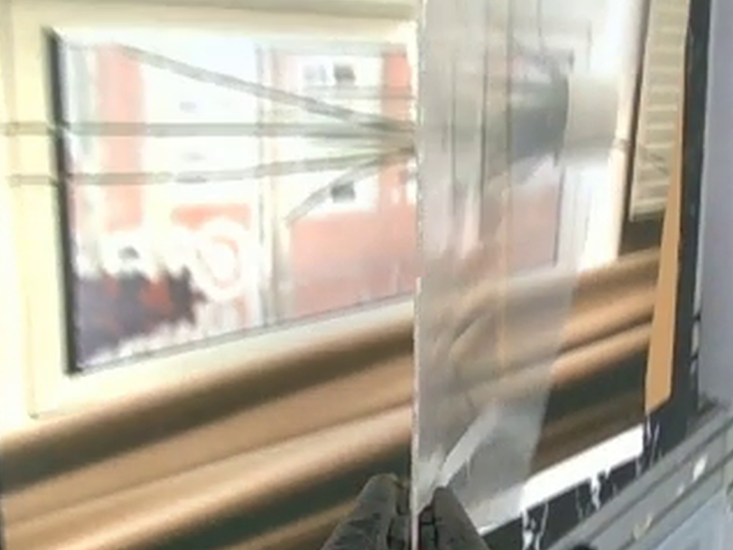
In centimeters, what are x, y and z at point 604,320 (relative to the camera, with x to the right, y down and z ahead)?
(13.1, 2.5, 54.2)

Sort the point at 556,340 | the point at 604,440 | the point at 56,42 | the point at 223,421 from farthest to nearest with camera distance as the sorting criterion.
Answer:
the point at 604,440, the point at 556,340, the point at 223,421, the point at 56,42

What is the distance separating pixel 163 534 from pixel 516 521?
0.762ft

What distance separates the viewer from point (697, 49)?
0.562m

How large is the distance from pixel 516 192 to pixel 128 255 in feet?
0.666

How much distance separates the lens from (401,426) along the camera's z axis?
1.425ft

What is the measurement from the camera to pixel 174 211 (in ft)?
1.087

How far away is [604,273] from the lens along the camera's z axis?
0.532 meters

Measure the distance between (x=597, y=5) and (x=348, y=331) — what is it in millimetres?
208

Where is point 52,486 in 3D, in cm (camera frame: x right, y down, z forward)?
(-9.8, 6.7, 31.5)

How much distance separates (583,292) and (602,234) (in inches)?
1.25

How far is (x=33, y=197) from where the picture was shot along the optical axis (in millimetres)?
296

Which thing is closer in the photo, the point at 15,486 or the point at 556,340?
the point at 15,486

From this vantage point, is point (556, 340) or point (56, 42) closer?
point (56, 42)

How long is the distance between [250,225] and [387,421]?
11.8cm

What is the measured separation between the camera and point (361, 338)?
406mm

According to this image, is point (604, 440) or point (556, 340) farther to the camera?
point (604, 440)

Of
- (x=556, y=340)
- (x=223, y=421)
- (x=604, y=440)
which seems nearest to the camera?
(x=223, y=421)

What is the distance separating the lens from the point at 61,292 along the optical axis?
1.007 feet

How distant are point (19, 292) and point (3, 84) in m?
0.058

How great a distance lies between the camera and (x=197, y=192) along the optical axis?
1.107 ft

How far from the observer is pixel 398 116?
1.308 feet

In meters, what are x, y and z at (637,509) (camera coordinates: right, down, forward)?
(0.174, 0.150, 0.620)
